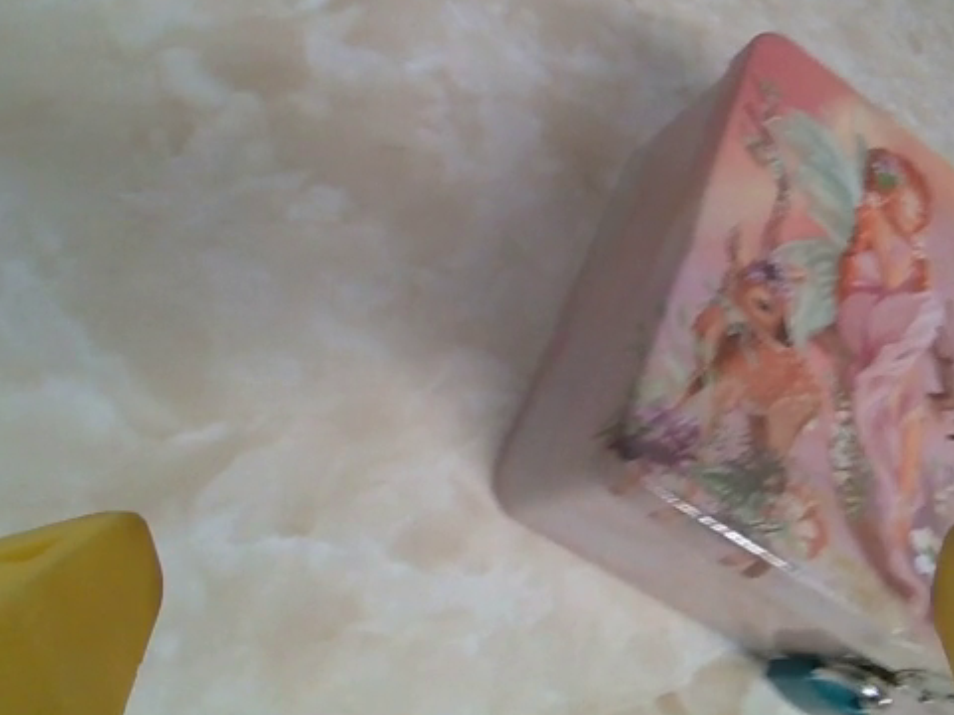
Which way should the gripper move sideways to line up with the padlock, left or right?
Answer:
right
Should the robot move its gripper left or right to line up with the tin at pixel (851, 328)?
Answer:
right
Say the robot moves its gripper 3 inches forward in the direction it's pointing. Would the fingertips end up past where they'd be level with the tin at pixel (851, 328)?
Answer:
nope
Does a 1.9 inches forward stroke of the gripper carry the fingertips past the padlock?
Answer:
nope
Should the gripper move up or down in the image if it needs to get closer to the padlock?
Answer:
down
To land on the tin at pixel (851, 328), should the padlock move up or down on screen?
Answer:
up
